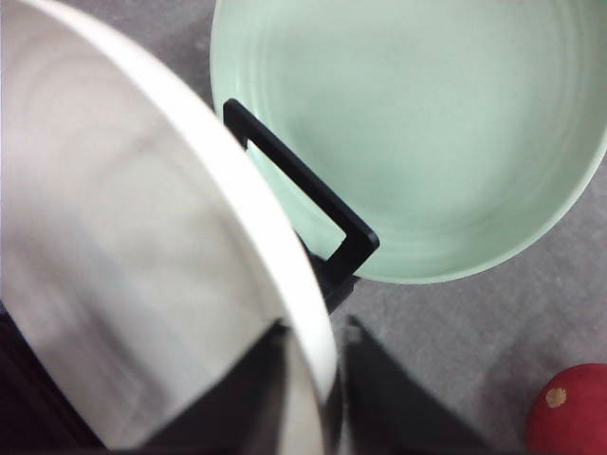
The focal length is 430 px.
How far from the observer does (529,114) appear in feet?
0.639

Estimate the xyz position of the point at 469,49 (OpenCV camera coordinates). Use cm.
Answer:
(7.3, -8.3, 20.4)

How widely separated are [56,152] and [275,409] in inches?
5.42

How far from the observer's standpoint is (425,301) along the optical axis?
28.1 cm

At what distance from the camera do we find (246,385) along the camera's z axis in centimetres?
8.8

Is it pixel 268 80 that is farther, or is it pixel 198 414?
pixel 268 80

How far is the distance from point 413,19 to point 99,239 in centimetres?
17.8

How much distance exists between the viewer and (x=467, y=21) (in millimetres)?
200

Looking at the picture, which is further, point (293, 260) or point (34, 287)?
point (34, 287)

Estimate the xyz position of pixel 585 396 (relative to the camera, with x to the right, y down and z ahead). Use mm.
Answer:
(136, 86, 218)

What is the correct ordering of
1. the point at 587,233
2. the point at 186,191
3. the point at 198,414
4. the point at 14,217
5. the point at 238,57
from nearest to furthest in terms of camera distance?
the point at 198,414
the point at 186,191
the point at 14,217
the point at 238,57
the point at 587,233

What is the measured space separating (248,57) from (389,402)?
0.736 ft

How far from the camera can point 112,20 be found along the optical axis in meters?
0.326

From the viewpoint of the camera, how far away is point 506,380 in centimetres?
26.9

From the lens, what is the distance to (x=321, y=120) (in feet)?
0.841

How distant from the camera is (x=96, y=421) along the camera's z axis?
0.207 m

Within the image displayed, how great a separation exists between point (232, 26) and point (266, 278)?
0.564 ft

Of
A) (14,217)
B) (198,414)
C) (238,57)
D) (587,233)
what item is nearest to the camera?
(198,414)

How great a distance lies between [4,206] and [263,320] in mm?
139

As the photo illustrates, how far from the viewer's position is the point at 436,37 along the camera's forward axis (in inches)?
8.28

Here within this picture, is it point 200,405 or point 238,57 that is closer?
point 200,405

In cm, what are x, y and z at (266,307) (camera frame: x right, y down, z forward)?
(-1.6, 2.7, 14.5)

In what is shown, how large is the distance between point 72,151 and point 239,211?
10.8cm
